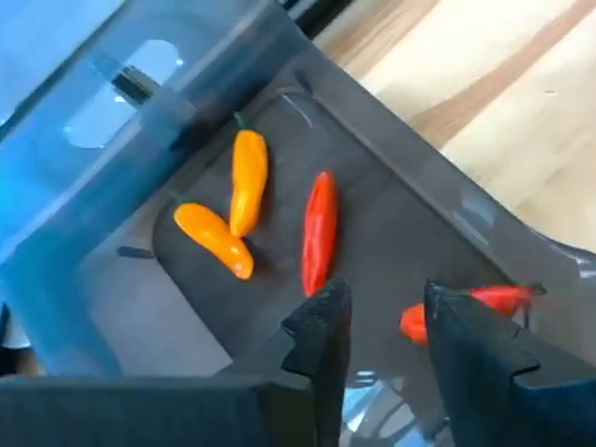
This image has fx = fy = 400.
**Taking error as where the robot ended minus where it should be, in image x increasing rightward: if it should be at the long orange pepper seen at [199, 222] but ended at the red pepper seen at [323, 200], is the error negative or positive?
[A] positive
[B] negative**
A

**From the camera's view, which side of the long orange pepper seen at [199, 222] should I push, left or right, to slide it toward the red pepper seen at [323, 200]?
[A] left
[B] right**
A

